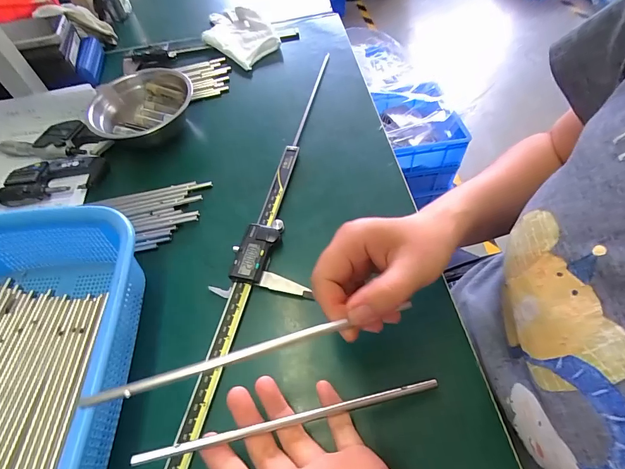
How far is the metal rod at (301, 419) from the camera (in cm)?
23.2
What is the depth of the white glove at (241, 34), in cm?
58.6
